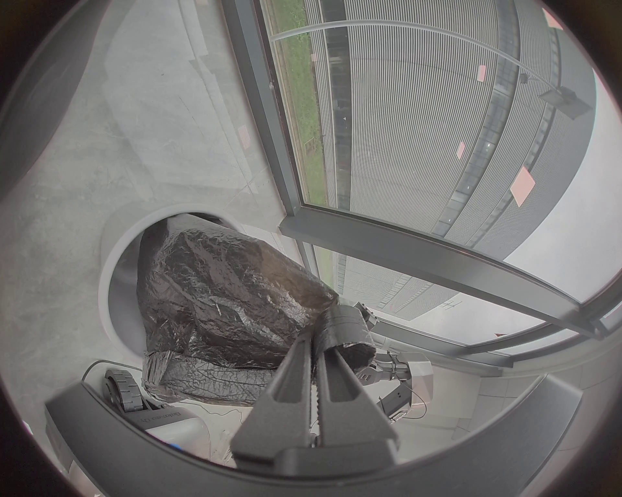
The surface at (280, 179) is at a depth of 60 cm.
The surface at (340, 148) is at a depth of 50 cm.
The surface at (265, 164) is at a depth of 55 cm.
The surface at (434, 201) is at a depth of 49 cm.
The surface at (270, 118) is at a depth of 43 cm.
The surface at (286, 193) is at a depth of 66 cm.
